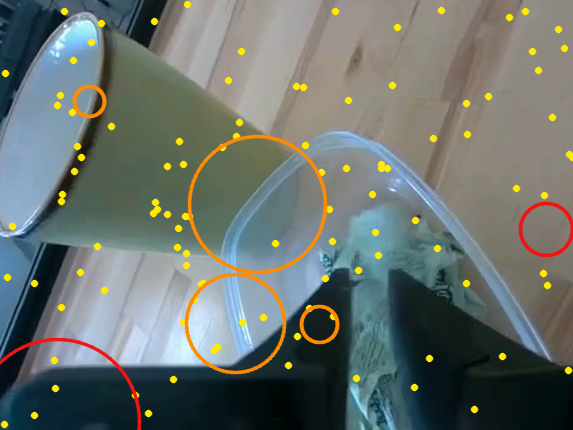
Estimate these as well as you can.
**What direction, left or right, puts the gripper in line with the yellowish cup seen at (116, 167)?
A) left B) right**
A

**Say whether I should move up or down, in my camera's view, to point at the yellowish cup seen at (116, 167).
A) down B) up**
B

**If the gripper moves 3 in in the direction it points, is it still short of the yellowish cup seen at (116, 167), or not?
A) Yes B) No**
B

